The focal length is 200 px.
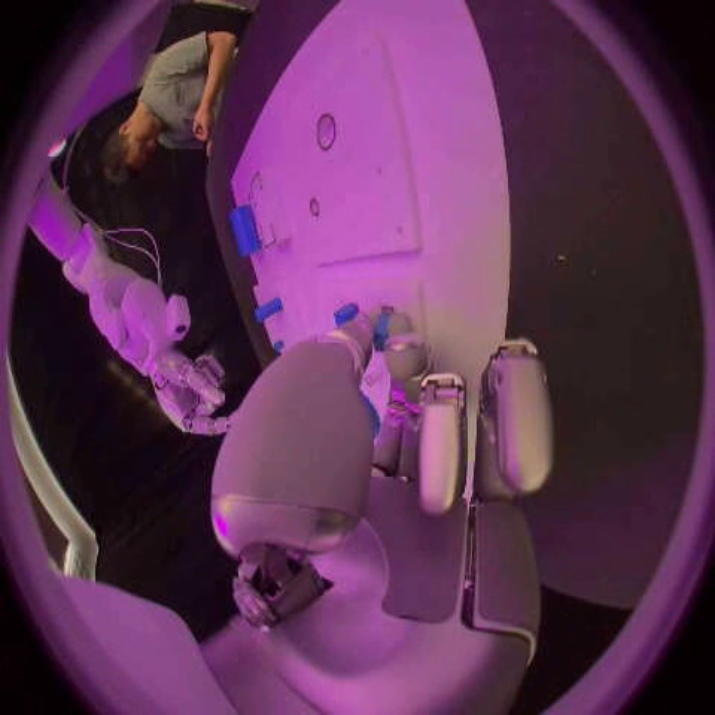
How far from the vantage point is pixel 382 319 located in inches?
5.63

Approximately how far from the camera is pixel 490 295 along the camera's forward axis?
0.10m

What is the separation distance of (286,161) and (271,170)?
1.07 inches

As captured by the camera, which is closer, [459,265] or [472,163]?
[472,163]

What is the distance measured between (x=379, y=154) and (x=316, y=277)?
11.8 centimetres

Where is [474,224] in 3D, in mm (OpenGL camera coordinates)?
(59, 56, -87)

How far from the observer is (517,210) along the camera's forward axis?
7.1cm

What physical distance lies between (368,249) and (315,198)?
0.06 metres

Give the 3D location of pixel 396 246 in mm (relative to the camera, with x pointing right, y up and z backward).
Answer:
(22, 55, -118)

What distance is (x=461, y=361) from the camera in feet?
0.41

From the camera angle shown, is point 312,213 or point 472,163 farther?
point 312,213

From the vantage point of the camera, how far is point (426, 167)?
8.9 cm

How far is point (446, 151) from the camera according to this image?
3.10 inches

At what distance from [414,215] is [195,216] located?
0.69 m

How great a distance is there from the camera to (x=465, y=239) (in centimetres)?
9.4

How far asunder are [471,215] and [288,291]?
8.92 inches

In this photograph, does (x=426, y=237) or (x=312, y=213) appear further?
(x=312, y=213)

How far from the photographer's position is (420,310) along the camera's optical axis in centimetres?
13.0

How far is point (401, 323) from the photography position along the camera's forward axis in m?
0.13

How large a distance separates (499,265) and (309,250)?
16.2 cm

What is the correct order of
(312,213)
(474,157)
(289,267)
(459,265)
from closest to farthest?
(474,157), (459,265), (312,213), (289,267)

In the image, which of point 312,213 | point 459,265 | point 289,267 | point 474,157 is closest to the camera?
point 474,157

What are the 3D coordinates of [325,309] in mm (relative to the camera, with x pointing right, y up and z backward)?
(-37, 40, -207)
